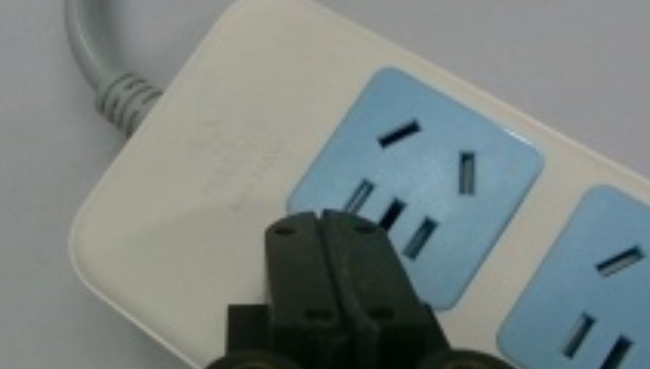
How far away does the spot at x=454, y=284 sit from the point where this was shot?
Answer: Looking through the camera, the spot at x=454, y=284 is about 11.4 cm away.
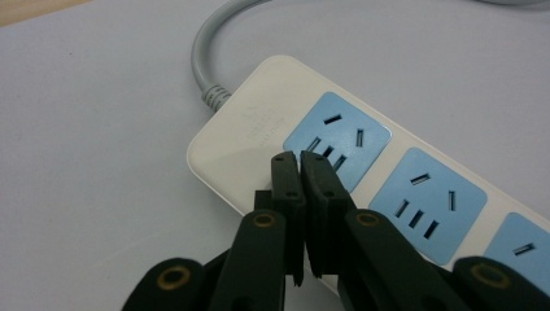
How far away does the spot at x=79, y=65 sit from the point where this was shot?
Answer: Looking through the camera, the spot at x=79, y=65 is about 17.4 cm away.
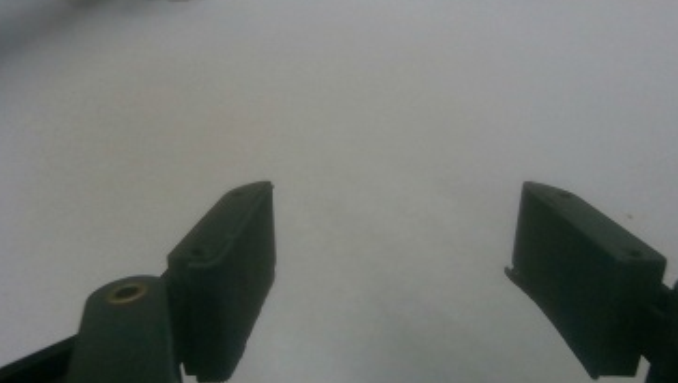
How far away does the spot at x=170, y=122 sit from the point where this was shot?
Answer: Looking through the camera, the spot at x=170, y=122 is about 26.0 cm away.
